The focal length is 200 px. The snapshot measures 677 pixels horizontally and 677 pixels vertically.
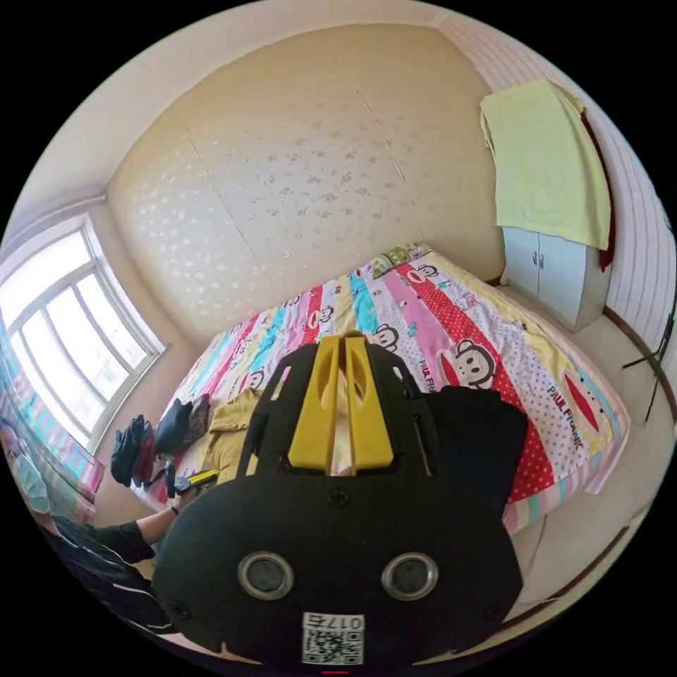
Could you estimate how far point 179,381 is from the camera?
1.732 m

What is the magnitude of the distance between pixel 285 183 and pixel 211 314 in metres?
1.453

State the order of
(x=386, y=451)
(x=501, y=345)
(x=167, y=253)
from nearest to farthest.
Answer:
(x=386, y=451), (x=501, y=345), (x=167, y=253)

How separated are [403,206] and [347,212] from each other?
0.434m

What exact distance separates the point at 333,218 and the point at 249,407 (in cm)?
138.8

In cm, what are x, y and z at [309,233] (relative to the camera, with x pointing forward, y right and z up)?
(139.8, -20.5, 87.1)

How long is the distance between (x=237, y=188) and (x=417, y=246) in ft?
4.805

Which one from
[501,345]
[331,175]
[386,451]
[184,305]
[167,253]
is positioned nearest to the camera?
[386,451]

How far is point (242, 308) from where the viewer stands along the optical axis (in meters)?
1.802

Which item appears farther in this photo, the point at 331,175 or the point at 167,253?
the point at 167,253

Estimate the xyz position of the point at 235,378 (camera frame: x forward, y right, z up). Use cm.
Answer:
(106.2, -58.4, -19.3)

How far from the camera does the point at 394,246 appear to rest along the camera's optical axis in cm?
143.4

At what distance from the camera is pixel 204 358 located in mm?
1605

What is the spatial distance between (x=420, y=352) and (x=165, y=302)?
253.0 cm

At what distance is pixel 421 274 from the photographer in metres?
1.048

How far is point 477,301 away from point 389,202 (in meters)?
1.065

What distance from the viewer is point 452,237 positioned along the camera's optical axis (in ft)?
4.364

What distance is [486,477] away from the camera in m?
0.253

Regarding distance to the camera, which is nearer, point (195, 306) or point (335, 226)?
point (335, 226)

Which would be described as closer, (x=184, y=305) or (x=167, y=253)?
(x=167, y=253)

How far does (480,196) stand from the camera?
107.0 cm

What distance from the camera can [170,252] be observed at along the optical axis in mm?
1410

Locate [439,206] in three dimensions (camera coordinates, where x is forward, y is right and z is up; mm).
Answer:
(1194, 809, 1076)
